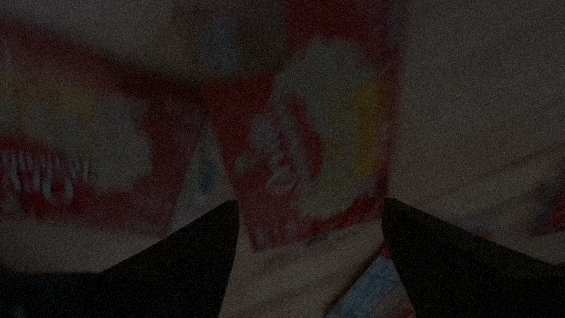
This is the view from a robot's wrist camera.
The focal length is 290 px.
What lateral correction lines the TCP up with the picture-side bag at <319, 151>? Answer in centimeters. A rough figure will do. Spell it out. Right by one centimetre
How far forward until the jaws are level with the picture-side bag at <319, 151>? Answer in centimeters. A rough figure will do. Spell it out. Six centimetres
